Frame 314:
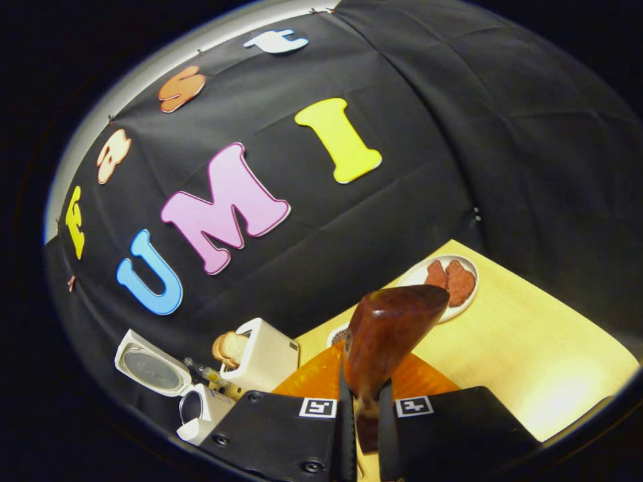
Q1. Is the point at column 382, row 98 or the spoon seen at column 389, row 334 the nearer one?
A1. spoon seen at column 389, row 334

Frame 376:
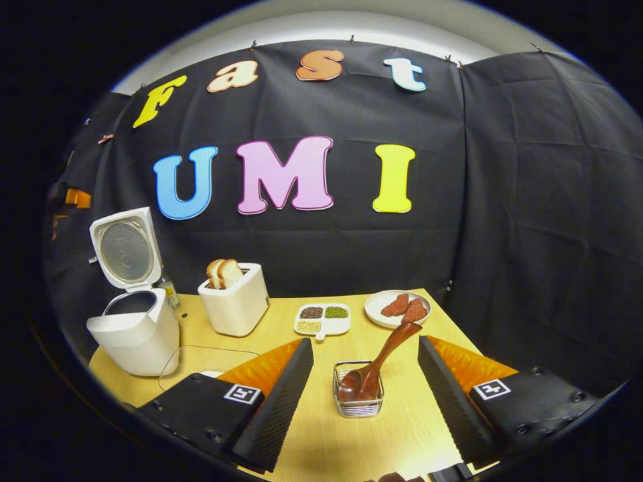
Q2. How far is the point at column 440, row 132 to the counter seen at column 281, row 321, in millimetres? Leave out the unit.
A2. 1076

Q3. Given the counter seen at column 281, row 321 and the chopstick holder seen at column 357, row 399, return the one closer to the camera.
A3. chopstick holder

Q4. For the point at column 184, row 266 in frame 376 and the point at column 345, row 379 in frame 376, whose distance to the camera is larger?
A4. point at column 184, row 266 in frame 376

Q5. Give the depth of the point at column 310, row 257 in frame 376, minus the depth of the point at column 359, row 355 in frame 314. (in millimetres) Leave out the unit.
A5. 765

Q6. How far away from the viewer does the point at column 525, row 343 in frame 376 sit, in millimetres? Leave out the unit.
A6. 470

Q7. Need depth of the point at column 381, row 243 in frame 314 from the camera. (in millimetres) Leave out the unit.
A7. 683

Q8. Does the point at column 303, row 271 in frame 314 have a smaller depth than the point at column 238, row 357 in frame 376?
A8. No.

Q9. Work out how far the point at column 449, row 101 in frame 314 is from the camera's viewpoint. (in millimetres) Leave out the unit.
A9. 474

